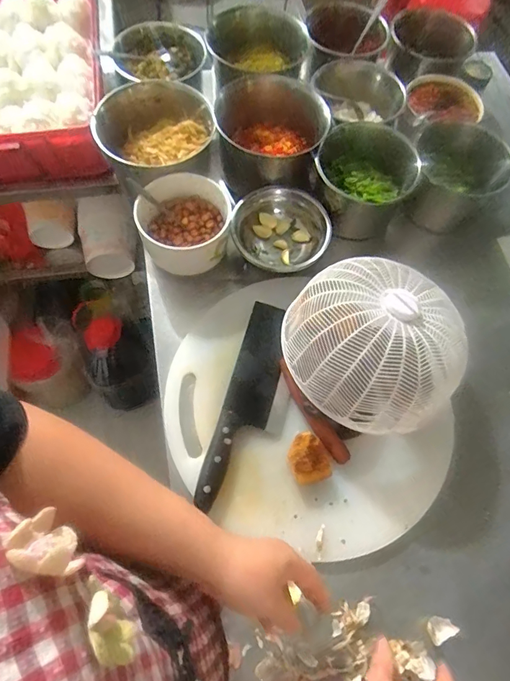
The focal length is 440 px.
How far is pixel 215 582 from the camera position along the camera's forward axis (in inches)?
14.68

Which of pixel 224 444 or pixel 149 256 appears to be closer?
pixel 224 444

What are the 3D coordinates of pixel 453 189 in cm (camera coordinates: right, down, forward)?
(33.0, -25.0, 72.3)

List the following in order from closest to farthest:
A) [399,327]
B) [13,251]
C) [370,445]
[399,327] → [370,445] → [13,251]

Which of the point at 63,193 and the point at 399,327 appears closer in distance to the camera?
the point at 399,327

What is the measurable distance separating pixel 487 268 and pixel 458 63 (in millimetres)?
395

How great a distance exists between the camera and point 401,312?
52.4cm

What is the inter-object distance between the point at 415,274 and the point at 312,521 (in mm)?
343

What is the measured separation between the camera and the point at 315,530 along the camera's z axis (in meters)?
0.530

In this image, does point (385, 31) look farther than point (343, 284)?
Yes

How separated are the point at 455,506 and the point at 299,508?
0.209 metres

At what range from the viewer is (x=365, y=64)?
2.387 feet

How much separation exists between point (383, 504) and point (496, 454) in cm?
18.4

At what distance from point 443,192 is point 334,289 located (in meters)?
0.344

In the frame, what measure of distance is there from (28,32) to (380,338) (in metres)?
0.921

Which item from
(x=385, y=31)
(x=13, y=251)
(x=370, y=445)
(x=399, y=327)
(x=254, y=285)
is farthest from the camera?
(x=13, y=251)

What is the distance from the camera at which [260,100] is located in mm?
726

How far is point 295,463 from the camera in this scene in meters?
0.534

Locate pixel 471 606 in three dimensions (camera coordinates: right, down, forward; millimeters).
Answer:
(263, 322, 528)

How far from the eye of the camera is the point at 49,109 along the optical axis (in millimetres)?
815

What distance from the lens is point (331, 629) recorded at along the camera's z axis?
1.636 ft

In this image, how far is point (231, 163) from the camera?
739 millimetres

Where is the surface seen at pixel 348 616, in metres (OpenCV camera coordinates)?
(0.108, 0.318, 0.502)
